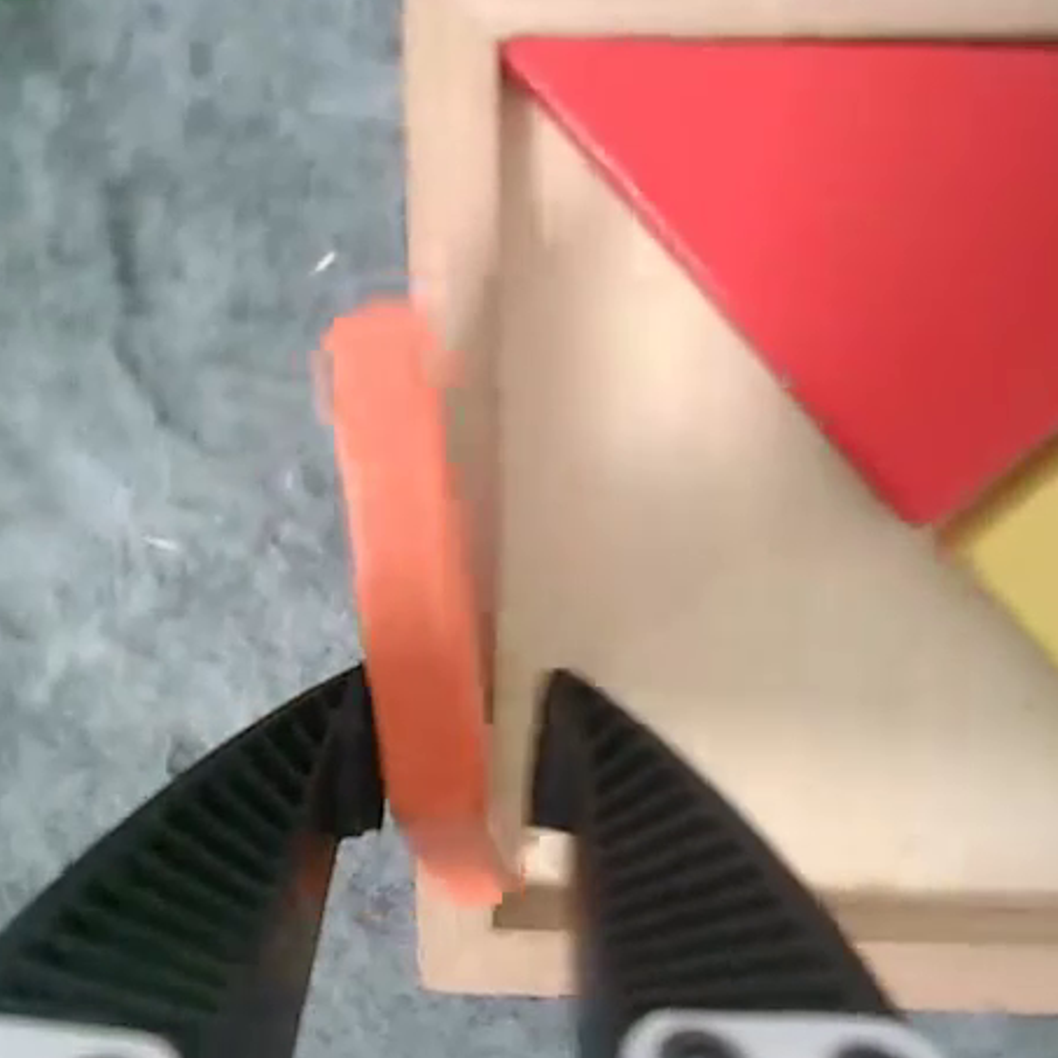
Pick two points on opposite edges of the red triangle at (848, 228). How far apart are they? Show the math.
True size ~ 4.2 cm
Edge pixels: (846, 451), (851, 44)
Size in the image = sqrt((851 - 846)**2 + (451 - 44)**2) = 407 px
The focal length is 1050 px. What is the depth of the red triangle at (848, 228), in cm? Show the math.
Distance = focal length * true size / size in the image = 1050 * 4.2 / 407 = 10.8 cm
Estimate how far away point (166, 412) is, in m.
0.13
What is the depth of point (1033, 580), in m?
0.12
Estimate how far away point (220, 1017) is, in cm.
7.8
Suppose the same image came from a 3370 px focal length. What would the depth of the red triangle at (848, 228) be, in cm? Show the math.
Distance = focal length * true size / size in the image = 3370 * 4.2 / 407 = 34.8 cm
